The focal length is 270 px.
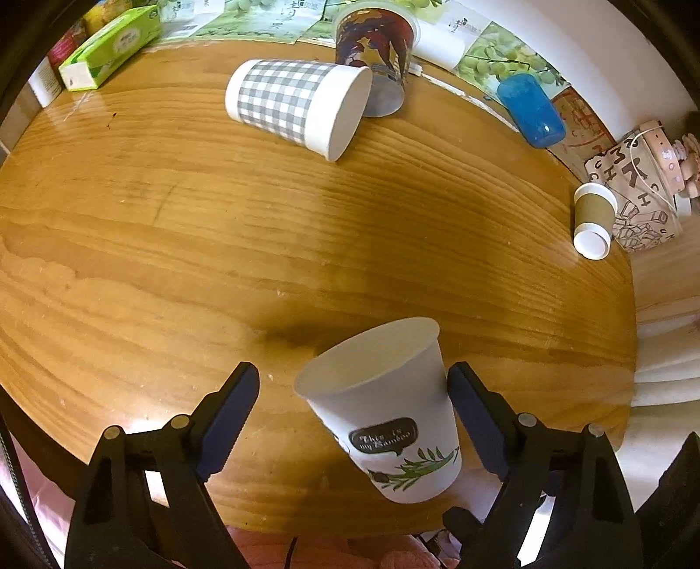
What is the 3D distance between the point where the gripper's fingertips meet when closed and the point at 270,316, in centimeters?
5.5

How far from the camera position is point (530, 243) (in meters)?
0.223

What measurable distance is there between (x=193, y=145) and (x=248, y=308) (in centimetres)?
13.5

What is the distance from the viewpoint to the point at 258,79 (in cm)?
12.1

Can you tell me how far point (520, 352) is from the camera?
0.195m

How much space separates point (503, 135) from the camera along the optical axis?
0.827ft

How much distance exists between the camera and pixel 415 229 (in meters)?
0.187

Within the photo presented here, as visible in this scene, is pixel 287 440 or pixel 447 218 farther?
pixel 447 218

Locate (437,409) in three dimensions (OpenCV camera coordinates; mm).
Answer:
(36, 48, 101)

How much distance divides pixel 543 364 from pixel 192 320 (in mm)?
288

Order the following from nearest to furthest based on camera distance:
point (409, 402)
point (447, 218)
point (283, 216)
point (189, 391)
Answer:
point (409, 402) → point (189, 391) → point (283, 216) → point (447, 218)

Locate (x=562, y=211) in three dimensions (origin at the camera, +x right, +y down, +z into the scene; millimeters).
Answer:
(274, -105, 258)

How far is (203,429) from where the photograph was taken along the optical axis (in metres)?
0.066

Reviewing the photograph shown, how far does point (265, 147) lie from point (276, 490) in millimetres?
234

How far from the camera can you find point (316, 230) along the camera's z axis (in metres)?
0.168

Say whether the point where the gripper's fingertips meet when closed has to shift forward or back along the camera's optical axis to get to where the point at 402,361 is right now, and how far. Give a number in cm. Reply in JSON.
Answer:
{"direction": "back", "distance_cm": 3.9}

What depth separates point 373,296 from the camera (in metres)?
0.170

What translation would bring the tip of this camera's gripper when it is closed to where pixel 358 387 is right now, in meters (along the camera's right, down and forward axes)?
(0.003, -0.003, -0.043)

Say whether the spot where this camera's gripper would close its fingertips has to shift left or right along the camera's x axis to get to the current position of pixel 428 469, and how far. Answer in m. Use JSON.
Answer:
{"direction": "right", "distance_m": 0.035}

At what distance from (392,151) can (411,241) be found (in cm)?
8.1

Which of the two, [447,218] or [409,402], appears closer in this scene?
[409,402]

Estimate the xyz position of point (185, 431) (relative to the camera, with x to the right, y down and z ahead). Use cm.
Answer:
(-5.2, 4.4, 6.5)

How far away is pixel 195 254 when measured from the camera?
146mm

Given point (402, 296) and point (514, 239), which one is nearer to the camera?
point (402, 296)

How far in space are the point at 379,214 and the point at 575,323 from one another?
10.14 inches

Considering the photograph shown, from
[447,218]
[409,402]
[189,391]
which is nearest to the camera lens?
[409,402]

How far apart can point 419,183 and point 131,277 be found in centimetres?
22.1
